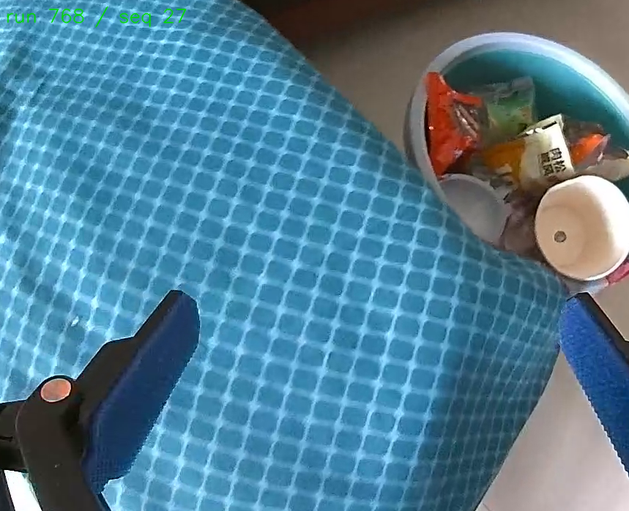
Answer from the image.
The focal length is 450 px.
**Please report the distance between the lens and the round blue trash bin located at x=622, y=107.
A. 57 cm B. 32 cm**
B

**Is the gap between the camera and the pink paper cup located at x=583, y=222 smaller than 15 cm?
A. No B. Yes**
A

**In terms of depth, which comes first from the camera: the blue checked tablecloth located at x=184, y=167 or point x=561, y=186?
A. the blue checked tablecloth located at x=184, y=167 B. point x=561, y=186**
A

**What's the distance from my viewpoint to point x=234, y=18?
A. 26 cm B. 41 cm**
A

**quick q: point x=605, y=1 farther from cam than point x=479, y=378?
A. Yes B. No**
A

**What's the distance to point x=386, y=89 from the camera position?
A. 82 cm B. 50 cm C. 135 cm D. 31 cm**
A

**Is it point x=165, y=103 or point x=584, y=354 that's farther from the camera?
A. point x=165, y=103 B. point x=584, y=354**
A

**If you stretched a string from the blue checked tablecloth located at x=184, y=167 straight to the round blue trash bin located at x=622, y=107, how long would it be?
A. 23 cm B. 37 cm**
B

